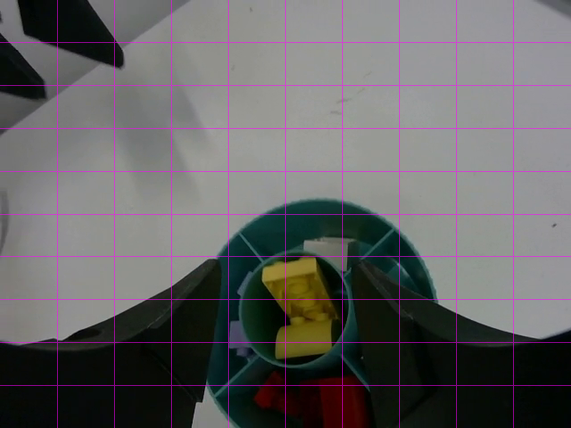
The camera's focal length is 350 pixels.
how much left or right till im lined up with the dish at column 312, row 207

right 1.8 centimeters

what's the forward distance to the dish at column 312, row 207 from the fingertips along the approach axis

about 8.3 centimeters

